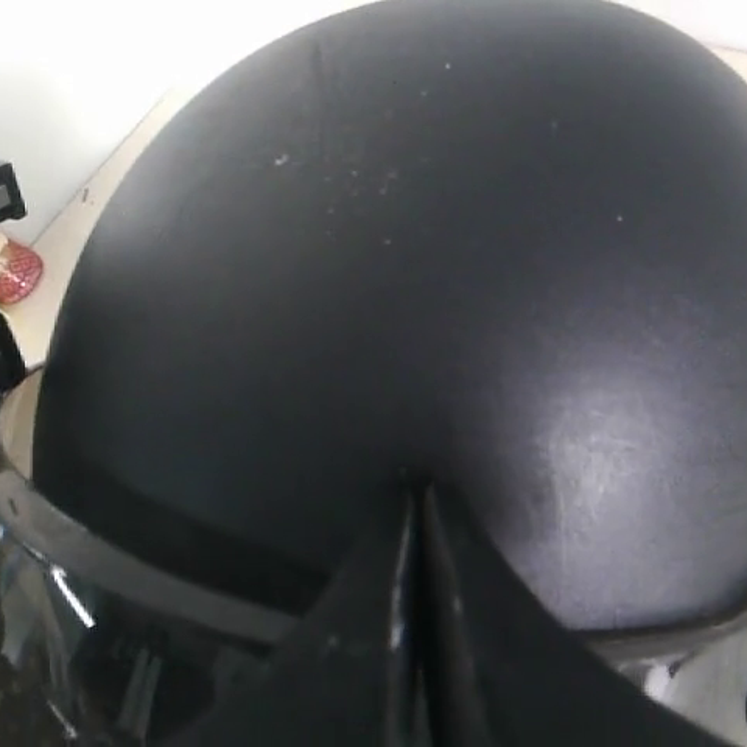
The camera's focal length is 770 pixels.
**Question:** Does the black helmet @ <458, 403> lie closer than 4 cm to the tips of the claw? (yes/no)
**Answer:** Yes.

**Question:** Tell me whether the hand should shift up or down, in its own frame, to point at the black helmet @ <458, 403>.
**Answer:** Up.

